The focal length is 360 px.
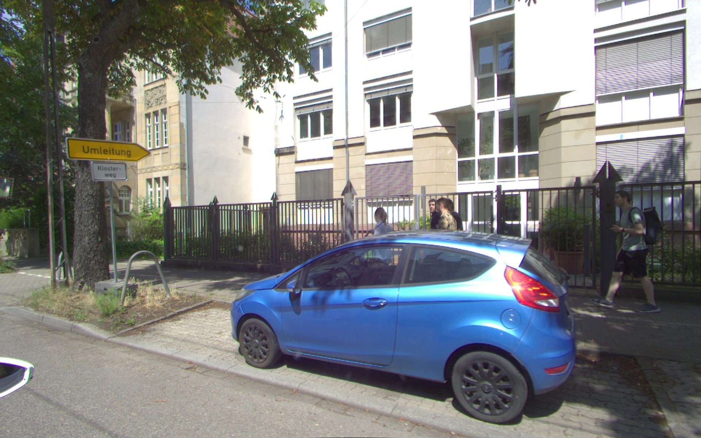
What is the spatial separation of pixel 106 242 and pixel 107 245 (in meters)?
0.05

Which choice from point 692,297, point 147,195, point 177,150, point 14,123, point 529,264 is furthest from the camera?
point 147,195

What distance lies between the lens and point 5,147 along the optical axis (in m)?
15.5

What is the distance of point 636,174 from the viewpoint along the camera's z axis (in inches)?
431

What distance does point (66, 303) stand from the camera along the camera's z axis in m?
6.63

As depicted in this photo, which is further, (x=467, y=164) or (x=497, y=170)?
(x=467, y=164)

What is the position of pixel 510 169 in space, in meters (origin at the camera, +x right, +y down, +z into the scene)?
(5.99, -2.00, 13.42)

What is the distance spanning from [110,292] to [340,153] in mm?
11270

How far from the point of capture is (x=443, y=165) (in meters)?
14.0

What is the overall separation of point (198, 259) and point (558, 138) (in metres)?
13.3

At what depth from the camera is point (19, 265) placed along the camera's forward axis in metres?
14.1

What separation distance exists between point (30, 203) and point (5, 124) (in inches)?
416

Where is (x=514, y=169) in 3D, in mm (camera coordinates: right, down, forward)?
(7203, -2375, 15768)

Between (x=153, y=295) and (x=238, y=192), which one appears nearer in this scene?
(x=153, y=295)

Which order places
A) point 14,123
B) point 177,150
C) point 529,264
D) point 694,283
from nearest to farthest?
point 529,264, point 694,283, point 14,123, point 177,150

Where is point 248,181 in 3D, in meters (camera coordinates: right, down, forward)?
(-7.48, -3.14, 26.22)

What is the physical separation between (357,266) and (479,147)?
424 inches

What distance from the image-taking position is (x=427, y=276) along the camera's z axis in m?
3.68

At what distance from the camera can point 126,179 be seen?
6.94 m

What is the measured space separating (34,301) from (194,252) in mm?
5364

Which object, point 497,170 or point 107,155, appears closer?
point 107,155

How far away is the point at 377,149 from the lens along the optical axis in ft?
50.4

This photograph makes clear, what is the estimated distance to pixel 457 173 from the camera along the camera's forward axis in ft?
46.2
